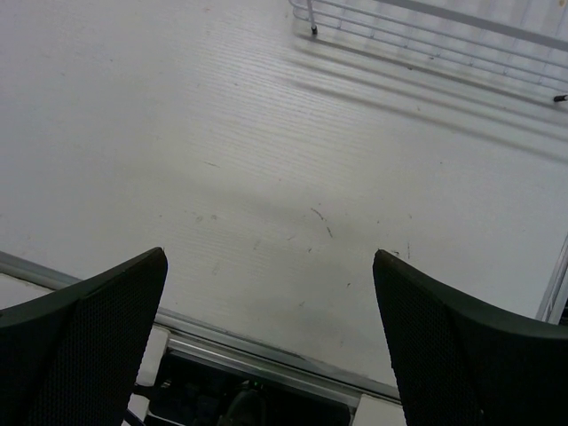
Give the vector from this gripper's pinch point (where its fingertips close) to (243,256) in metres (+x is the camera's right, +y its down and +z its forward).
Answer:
(-0.034, 0.022, 0.197)

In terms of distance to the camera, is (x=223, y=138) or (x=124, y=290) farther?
(x=223, y=138)

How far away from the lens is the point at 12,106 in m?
0.352

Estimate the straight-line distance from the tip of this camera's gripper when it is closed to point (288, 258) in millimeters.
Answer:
196

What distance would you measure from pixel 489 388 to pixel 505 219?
31.3 cm

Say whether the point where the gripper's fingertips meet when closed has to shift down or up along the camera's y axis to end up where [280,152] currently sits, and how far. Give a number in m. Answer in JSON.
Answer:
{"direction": "up", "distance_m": 0.081}

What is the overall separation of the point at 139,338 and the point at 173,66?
294 millimetres

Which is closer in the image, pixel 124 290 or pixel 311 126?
pixel 124 290

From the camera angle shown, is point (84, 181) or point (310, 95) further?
point (84, 181)

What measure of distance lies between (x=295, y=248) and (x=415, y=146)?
0.150m

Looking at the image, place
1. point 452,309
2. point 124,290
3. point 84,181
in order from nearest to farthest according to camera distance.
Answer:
point 452,309
point 124,290
point 84,181

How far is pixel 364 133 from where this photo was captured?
13.00 inches

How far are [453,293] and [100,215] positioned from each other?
350mm

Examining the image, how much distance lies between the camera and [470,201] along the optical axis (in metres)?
0.327

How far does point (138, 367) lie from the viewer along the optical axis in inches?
4.84

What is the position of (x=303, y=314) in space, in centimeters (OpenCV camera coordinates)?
(2.0, 9.6, 34.7)

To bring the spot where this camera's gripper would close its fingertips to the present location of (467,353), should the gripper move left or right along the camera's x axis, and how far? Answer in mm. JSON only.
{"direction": "right", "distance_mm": 45}

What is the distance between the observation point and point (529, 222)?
32.5cm

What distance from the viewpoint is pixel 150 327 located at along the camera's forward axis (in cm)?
13.3

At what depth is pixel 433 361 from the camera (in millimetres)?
90

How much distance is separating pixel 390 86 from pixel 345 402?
31.4 cm

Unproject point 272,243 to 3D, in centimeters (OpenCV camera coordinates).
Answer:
(-1.1, 2.5, 34.4)

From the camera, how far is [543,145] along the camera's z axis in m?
0.319

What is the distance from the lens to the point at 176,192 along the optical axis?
34.7 centimetres

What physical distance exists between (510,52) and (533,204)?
0.465 ft

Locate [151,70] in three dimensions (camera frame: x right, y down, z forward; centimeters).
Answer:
(-13.1, -14.6, 34.0)

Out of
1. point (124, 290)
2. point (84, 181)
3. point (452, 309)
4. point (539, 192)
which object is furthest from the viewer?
point (84, 181)
